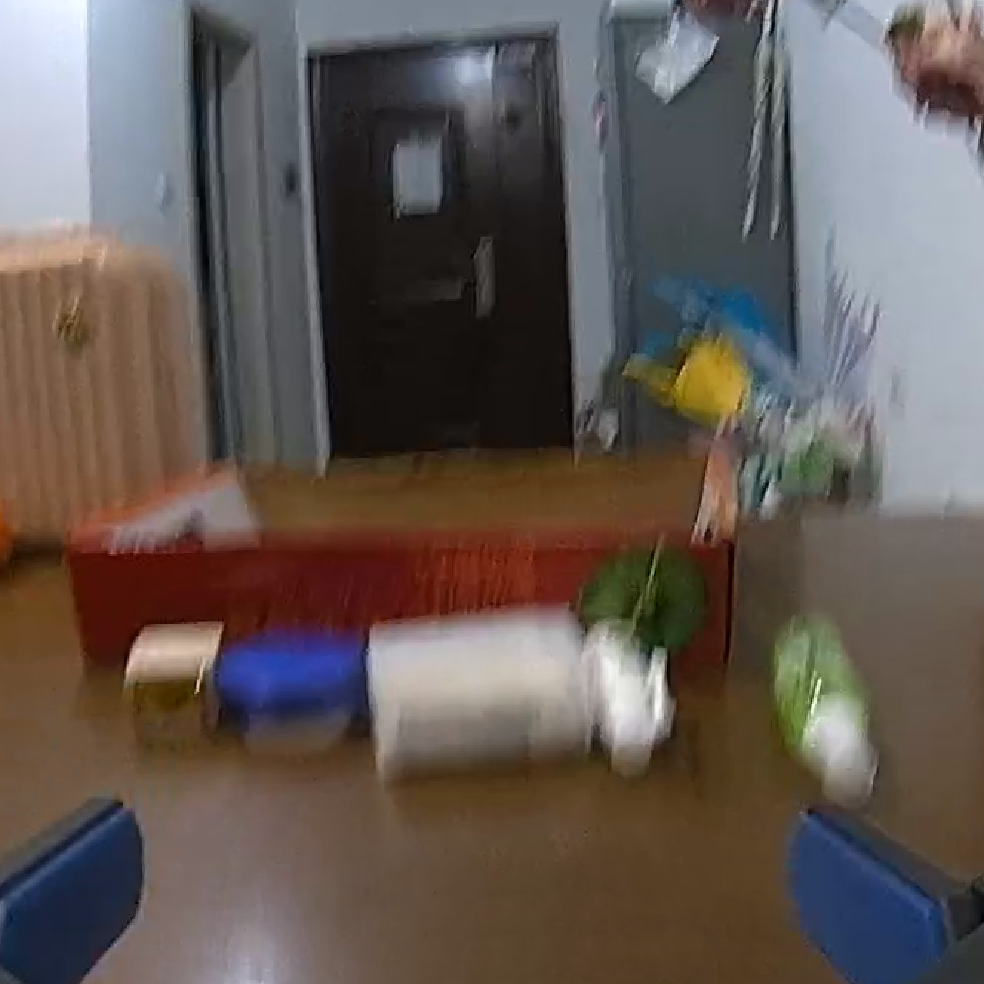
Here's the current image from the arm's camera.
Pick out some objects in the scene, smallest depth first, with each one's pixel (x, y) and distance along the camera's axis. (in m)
- green bottle: [820, 700]; 0.398 m
- white plastic container: [471, 691]; 0.416 m
- blue lidded container: [292, 691]; 0.444 m
- red cardboard box: [199, 552]; 0.521 m

